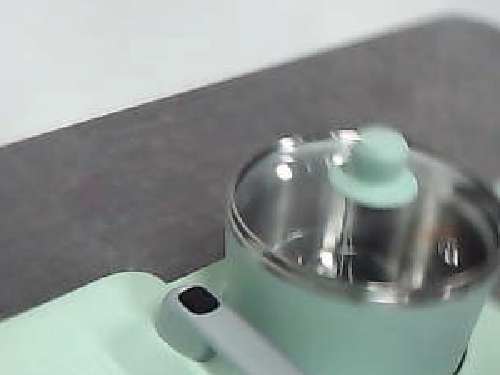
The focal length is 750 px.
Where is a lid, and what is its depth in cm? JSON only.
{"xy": [430, 215], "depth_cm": 47.4}
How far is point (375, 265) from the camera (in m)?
0.49
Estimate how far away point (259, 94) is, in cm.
85.3
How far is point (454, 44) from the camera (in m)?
0.98
